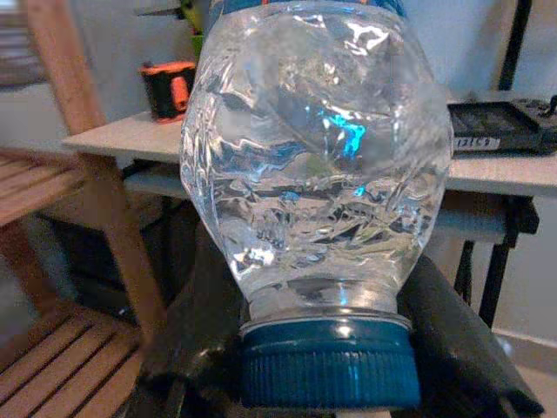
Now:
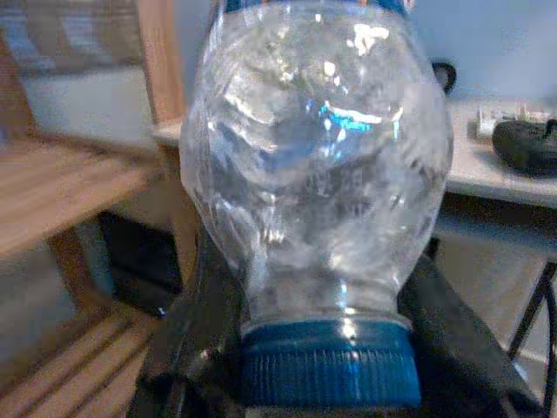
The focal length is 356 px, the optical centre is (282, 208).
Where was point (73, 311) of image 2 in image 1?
[35, 316]
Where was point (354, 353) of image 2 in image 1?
moved
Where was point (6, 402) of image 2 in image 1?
out of view
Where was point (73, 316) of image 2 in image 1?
[34, 319]
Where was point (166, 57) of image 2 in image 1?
[75, 73]
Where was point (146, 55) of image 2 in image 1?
[52, 72]
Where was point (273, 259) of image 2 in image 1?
moved
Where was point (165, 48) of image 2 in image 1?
[73, 64]
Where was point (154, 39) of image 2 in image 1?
[59, 57]
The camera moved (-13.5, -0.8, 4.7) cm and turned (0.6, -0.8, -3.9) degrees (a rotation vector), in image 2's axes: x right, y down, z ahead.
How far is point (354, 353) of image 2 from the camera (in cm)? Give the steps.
In image 1: it moved, so can't triangulate
Estimated depth: about 5.6 cm
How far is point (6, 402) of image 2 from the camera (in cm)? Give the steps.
In image 1: out of view, so can't triangulate
Estimated depth: about 72.2 cm
